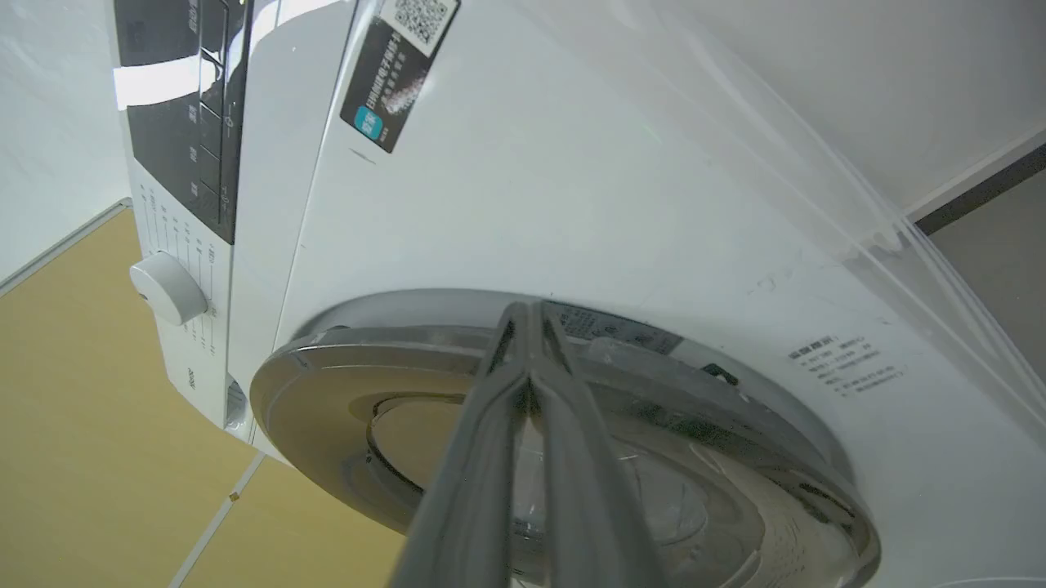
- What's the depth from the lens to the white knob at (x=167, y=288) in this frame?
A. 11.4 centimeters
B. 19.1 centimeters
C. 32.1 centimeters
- C
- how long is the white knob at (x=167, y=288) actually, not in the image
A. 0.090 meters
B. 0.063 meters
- B
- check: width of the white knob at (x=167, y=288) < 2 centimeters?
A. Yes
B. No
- B
